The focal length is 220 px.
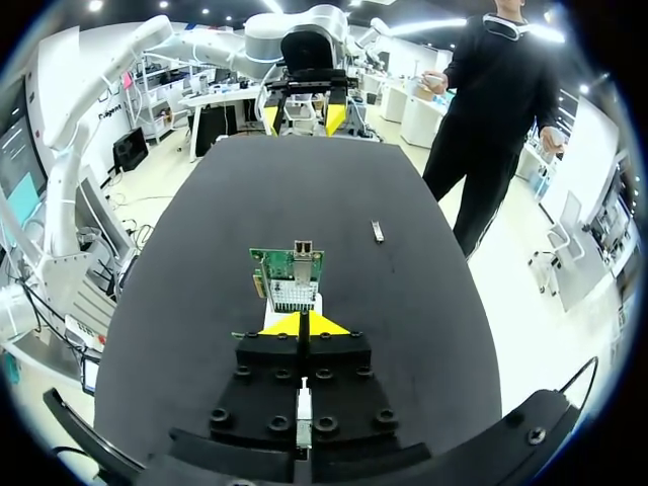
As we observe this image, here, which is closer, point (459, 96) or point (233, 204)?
point (233, 204)

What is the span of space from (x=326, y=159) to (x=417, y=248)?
359 mm

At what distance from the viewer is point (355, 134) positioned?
240.6 centimetres

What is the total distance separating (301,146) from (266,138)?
0.14m

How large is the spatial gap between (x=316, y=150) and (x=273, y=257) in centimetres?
52.6

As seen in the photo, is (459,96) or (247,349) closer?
(247,349)

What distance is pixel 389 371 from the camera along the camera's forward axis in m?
0.23

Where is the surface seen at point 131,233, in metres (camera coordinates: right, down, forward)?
(-1.582, -0.024, 1.383)

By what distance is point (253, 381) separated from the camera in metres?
0.06

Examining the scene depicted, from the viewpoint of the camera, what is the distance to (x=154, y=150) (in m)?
2.49

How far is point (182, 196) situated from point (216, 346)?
1.264ft

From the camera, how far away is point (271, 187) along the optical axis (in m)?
0.49

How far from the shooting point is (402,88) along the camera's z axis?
8.950 feet

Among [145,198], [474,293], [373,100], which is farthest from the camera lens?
[373,100]

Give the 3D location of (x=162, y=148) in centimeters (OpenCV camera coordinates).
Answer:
(-229.8, -135.3, 250.8)

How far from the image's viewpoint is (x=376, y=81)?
12.912 feet

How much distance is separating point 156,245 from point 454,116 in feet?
3.63

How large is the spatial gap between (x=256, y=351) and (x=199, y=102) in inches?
97.96

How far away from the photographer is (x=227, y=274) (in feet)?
1.08

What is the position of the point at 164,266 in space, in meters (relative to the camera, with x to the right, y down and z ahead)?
(-0.275, 0.057, 0.329)

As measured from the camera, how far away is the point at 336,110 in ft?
0.72

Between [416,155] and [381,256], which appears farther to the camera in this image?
[416,155]

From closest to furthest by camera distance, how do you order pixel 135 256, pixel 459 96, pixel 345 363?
pixel 345 363 < pixel 459 96 < pixel 135 256
